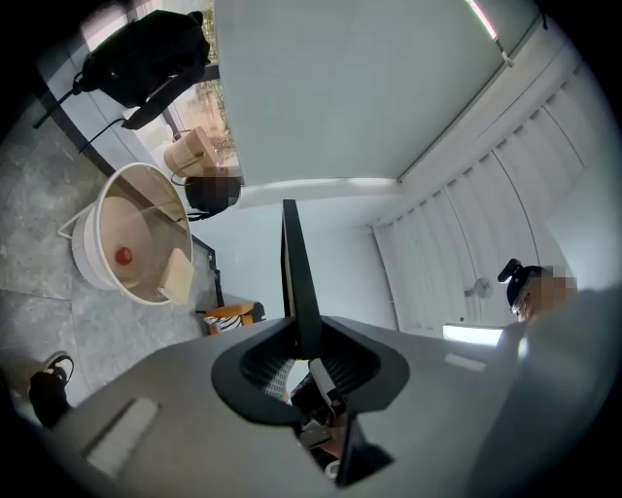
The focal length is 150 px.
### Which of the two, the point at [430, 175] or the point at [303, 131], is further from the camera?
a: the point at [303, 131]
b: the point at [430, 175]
b

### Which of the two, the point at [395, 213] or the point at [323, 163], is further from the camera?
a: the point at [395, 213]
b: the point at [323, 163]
a

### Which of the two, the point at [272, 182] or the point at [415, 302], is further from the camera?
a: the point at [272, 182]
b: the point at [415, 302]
b

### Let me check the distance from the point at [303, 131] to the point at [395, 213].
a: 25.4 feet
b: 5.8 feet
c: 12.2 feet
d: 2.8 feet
b

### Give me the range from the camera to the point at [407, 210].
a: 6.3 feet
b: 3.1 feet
a

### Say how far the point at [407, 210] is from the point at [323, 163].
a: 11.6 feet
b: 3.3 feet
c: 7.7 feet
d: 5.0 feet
d

